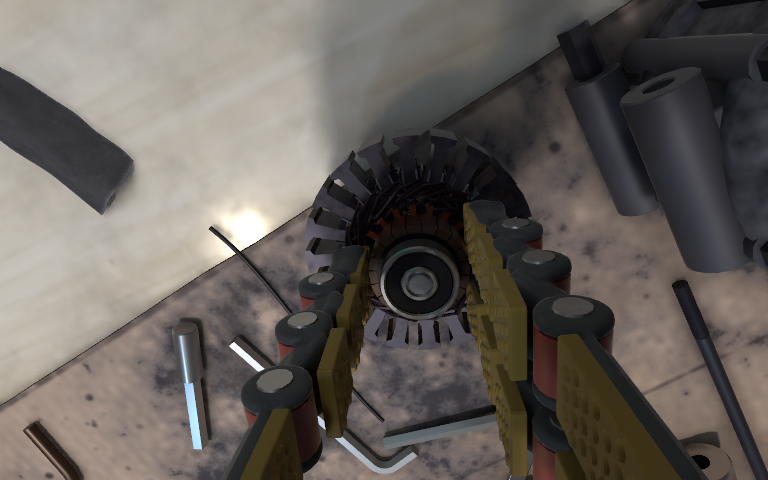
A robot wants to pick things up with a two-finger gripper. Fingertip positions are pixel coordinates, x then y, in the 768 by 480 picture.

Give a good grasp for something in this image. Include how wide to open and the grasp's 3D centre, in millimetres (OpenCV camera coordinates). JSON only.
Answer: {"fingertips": [[167, 384], [228, 385]], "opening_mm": 34, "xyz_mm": [-100, 78, 281]}

